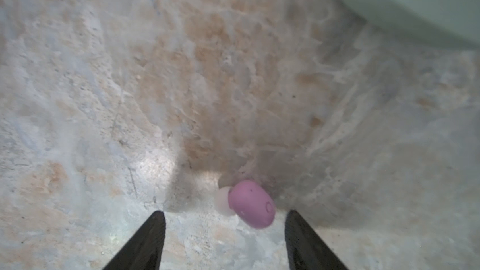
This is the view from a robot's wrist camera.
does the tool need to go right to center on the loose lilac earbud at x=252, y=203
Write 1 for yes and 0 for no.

1

